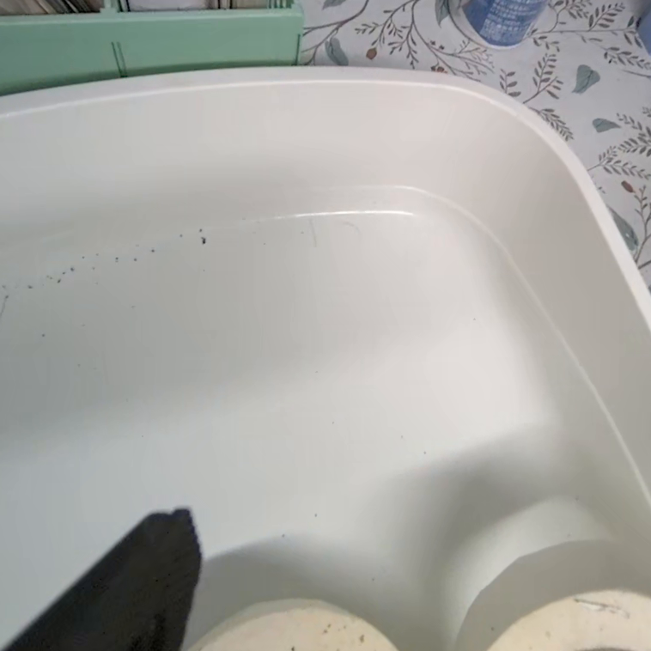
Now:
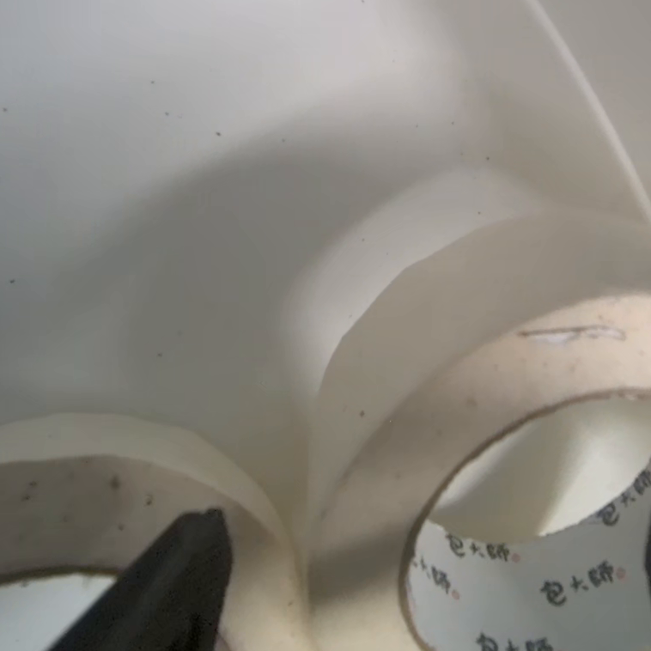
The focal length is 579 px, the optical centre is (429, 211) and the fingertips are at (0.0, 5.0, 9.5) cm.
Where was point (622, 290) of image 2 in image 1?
[627, 588]
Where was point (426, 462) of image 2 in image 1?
out of view
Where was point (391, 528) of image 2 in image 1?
out of view
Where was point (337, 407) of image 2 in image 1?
[476, 625]
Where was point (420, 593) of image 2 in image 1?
out of view
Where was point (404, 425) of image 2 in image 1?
[512, 639]
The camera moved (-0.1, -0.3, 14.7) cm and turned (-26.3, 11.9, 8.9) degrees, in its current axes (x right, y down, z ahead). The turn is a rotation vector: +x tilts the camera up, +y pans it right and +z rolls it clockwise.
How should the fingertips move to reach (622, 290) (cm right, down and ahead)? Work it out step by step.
Same point in image 1: (627, 588)
Lens distortion: small
With the camera's turn undone = (627, 588) rotated by (26.3, -11.9, -8.9) degrees = (506, 252)
Shift in x = 506 - 622 = -116 px
Pixels from centre = 506 - 429 = 77 px
Depth = (focal length * move right - pixels from centre * move ahead) / shift = (579 * (-0.1) - 77 * 14.7) / (-116) = (-57.9 - 1131.9) / (-116) = -1189.8 / (-116) = 10.3 cm
Right of the camera = (x - centre x) * depth / focal length = (622 - 429) * 10.3 / 579 = 3.4 cm
Down from the camera = (y - centre y) * depth / focal length = (290 - 211) * 10.3 / 579 = 1.4 cm
Offset = (right, down, depth) - fingertips = (3.4, 1.4, 10.3) - (0.0, 5.0, 9.5) = (3.4, -3.6, 0.8) cm
Between the fingers? no
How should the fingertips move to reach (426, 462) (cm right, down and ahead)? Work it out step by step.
Same point in image 1: out of view, so can't triangulate
Estimated depth ≈ 10.0 cm
Right of the camera ≈ -0.1 cm
Down from the camera ≈ 4.1 cm
Offset = (right, down, depth) - fingertips = (-0.1, 4.1, 10.0) - (0.0, 5.0, 9.5) = (-0.1, -0.9, 0.5) cm
Between the fingers? maybe
